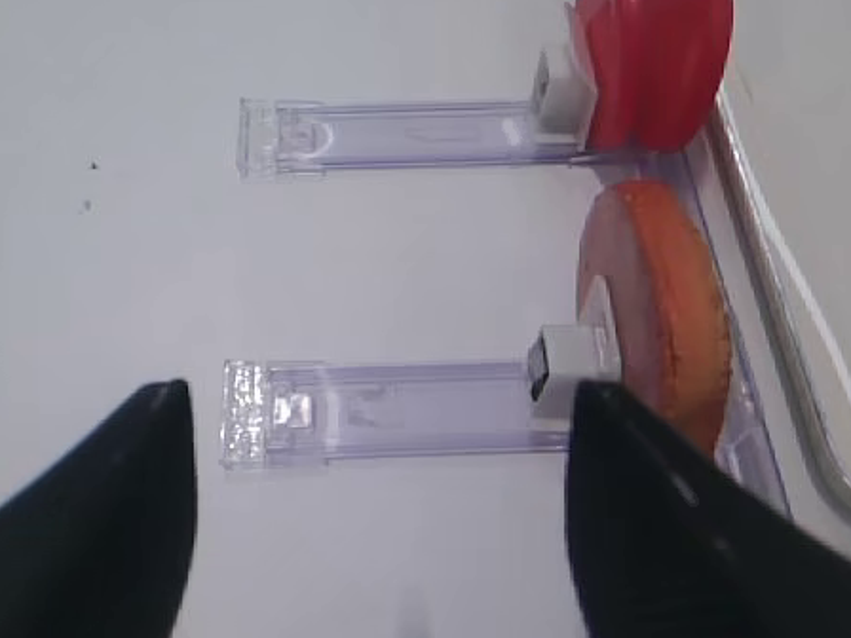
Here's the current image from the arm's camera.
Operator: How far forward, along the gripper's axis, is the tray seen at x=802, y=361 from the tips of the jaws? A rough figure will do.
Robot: ~185 millimetres
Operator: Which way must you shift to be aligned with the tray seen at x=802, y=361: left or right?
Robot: right
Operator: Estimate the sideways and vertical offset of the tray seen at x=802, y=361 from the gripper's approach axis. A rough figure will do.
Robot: right by 152 millimetres / down by 104 millimetres
